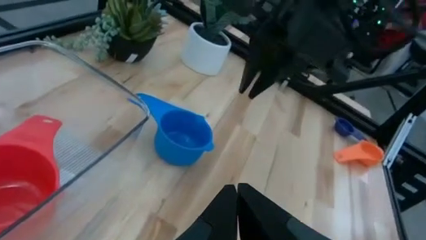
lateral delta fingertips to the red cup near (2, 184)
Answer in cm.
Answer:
22.1 to the left
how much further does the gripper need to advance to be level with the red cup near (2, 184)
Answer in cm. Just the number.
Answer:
13.7
